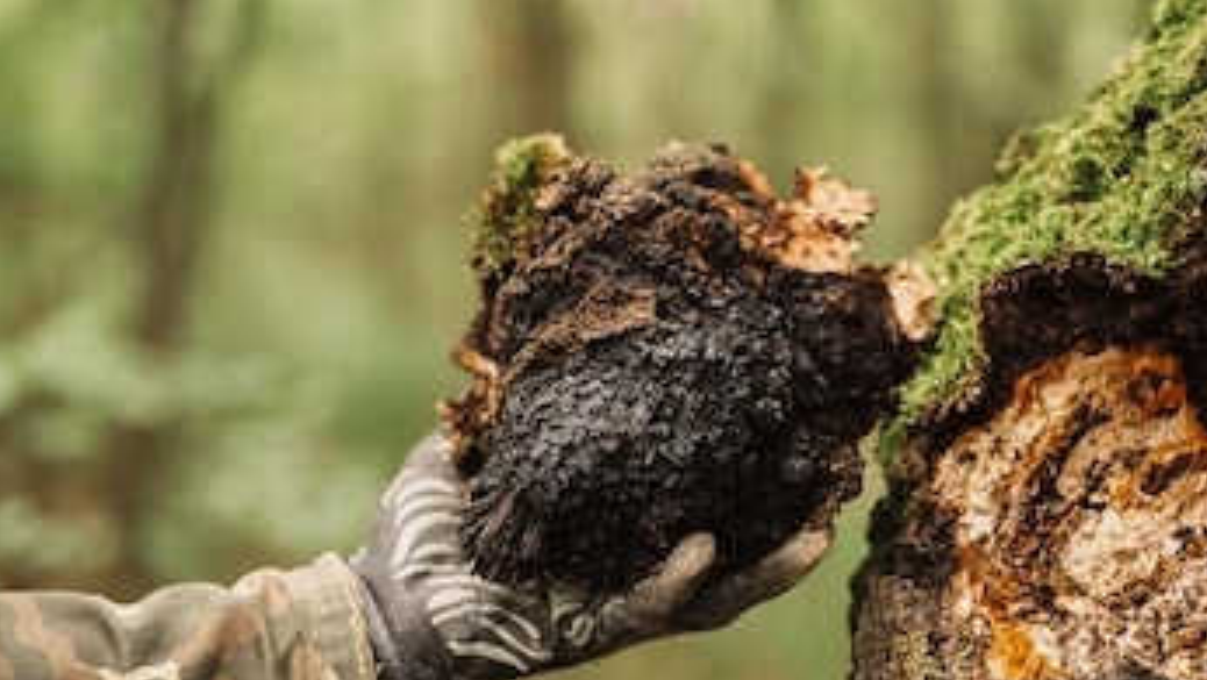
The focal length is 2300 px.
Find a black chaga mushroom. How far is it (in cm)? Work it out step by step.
Location: (668, 360)
Opposite edges: (465, 476), (873, 207)
Apparent span = sqrt((873 - 465)**2 + (476 - 207)**2) = 489 px
True span ~ 19.4 cm
Distance from the camera = focal length * true span / apparent span = 2300 * 19.4 / 489 = 91.2 cm
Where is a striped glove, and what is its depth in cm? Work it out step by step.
Location: (525, 622)
Opposite edges: (368, 591), (800, 580)
Apparent span = sqrt((800 - 368)**2 + (591 - 580)**2) = 432 px
True span ~ 17.7 cm
Distance from the camera = focal length * true span / apparent span = 2300 * 17.7 / 432 = 94.2 cm
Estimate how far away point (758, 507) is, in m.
0.913
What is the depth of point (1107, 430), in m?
0.891
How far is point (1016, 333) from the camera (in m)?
0.908
